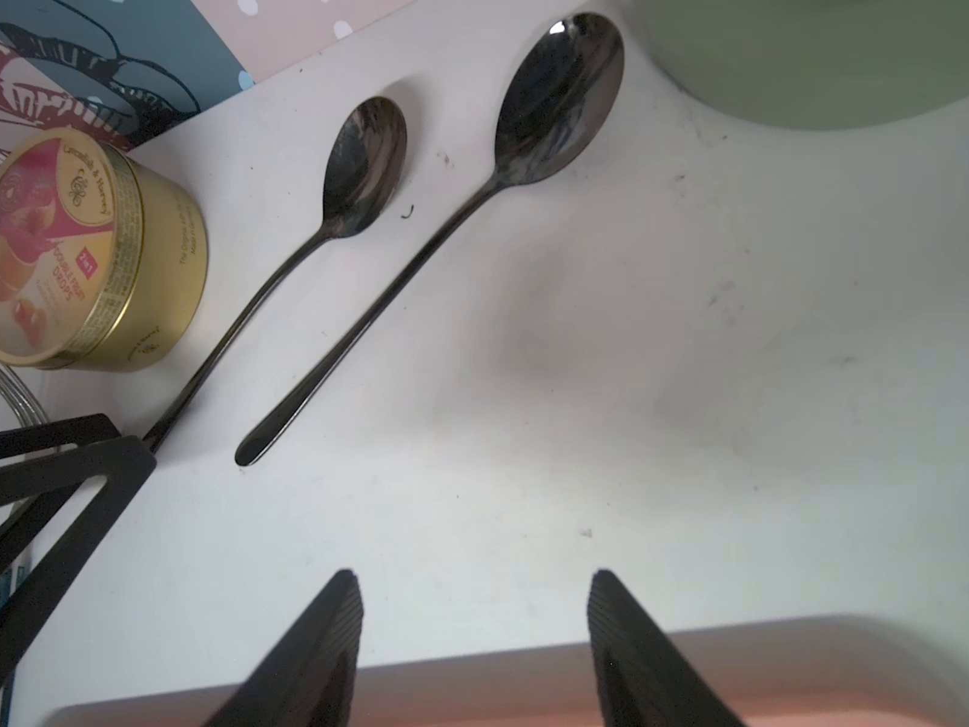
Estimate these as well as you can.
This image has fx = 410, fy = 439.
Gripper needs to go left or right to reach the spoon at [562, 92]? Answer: right
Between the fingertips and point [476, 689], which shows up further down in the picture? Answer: point [476, 689]
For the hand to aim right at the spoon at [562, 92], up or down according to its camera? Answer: up
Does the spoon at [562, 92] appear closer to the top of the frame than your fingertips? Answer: yes
